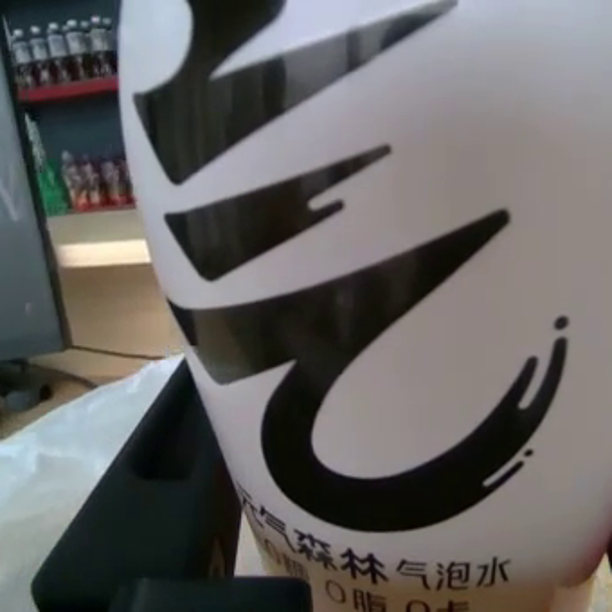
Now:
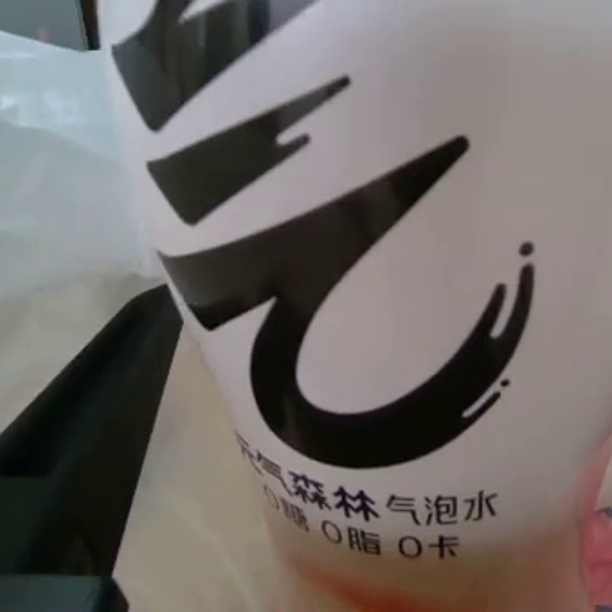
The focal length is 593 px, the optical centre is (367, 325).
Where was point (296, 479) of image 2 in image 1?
moved
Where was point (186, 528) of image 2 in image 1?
hidden
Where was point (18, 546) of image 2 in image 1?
on the gripper
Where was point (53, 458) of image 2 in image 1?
on the gripper
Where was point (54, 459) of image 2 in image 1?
on the gripper
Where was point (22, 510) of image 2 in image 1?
on the gripper
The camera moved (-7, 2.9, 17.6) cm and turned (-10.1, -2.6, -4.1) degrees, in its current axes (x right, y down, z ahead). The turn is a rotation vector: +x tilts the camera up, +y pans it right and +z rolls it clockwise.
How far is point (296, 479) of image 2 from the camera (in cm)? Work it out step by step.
Same point in image 1: it moved, so can't triangulate
Estimated depth ~ 6.9 cm
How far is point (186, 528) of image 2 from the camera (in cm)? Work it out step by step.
Same point in image 1: hidden, so can't triangulate
Estimated depth ~ 15.2 cm
